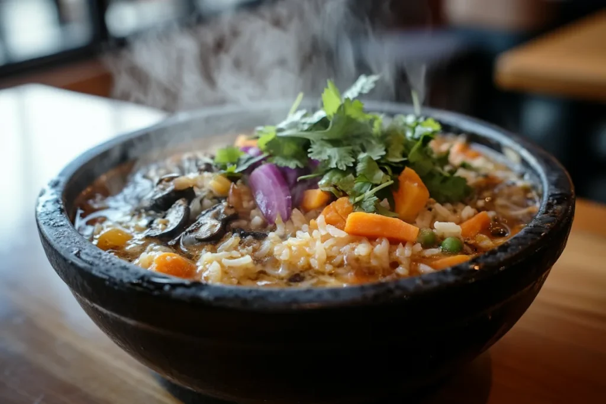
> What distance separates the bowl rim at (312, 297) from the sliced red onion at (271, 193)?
8.4 cm
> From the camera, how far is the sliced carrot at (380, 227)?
31.3 cm
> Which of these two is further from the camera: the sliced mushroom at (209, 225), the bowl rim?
the sliced mushroom
